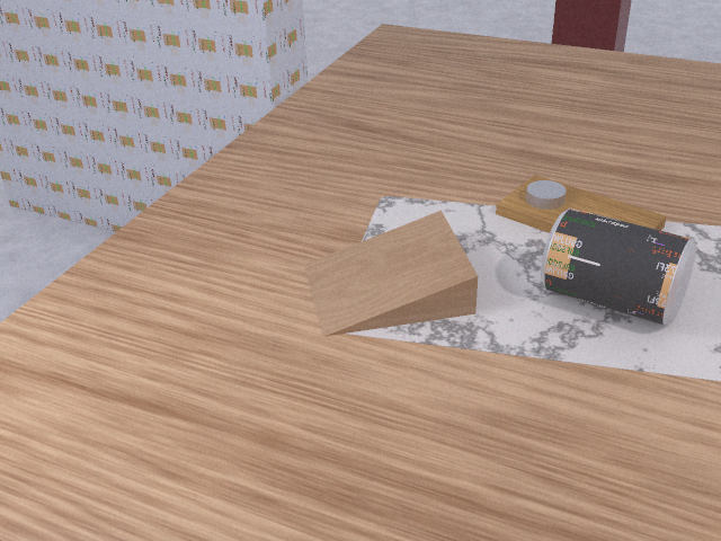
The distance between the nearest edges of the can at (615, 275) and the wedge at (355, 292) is 5.7 centimeters.
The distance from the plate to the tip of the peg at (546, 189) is 1.2 centimeters.
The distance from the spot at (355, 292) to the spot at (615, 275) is 21.8 centimeters.
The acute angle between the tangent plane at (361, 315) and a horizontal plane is 16°.
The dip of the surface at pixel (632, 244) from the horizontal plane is 24°.
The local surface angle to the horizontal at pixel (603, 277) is 77°.
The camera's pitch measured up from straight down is 56°.
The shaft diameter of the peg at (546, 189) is 3.9 centimeters.
